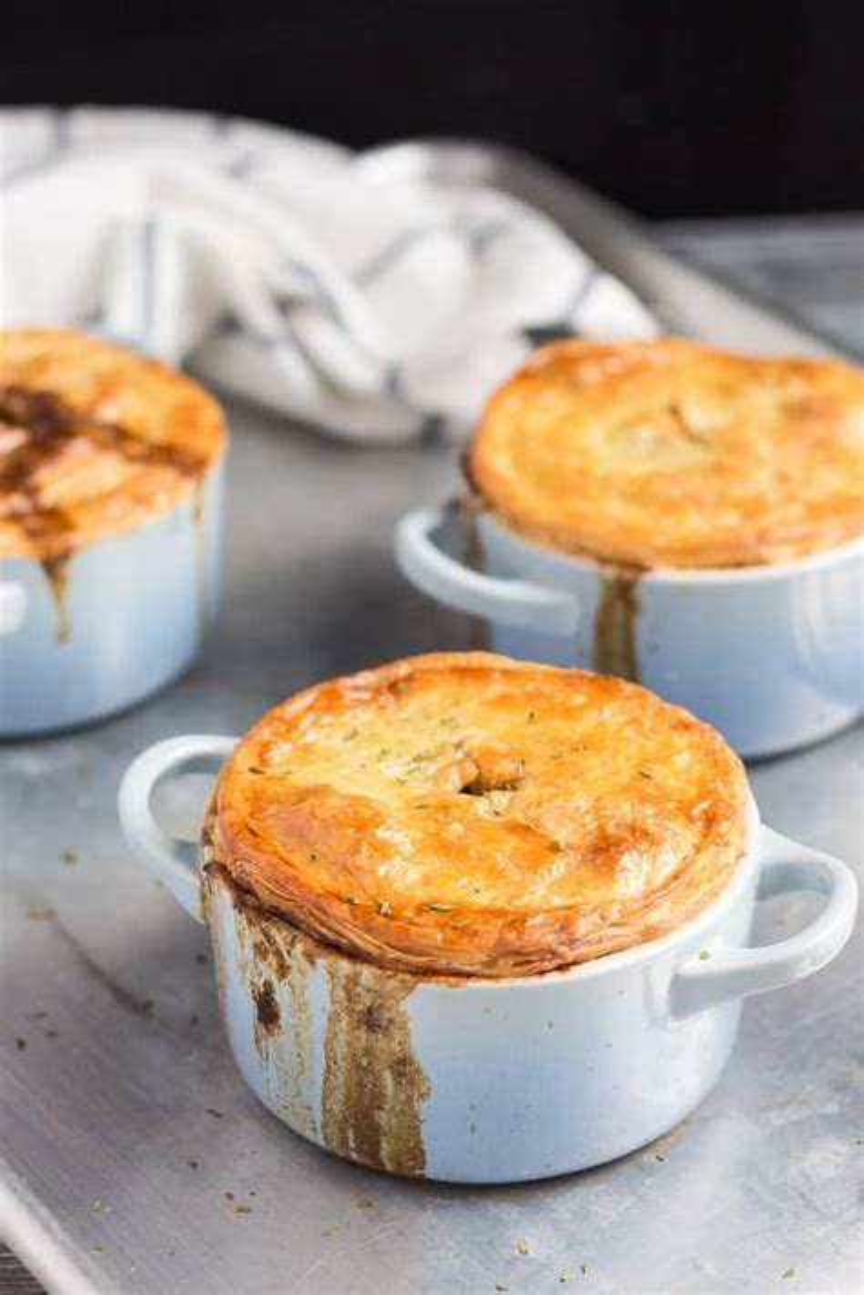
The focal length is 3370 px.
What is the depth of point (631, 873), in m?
0.628
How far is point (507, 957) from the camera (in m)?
0.610
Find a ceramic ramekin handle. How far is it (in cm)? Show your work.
Position in the image: (146, 825)
Endpoints: (174, 738), (174, 897)
Apparent size = 897 - 738 = 159 px
Physical size: about 3.2 cm
Distance = focal length * physical size / apparent size = 3370 * 3.2 / 159 = 67.8 cm
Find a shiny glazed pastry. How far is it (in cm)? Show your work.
Position in the image: (478, 816)
Endpoints: (212, 813), (744, 816)
Apparent size = sqrt((744 - 212)^2 + (816 - 813)^2) = 532 px
Physical size: about 10.1 cm
Distance = focal length * physical size / apparent size = 3370 * 10.1 / 532 = 64.0 cm
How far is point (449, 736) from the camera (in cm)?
67.1
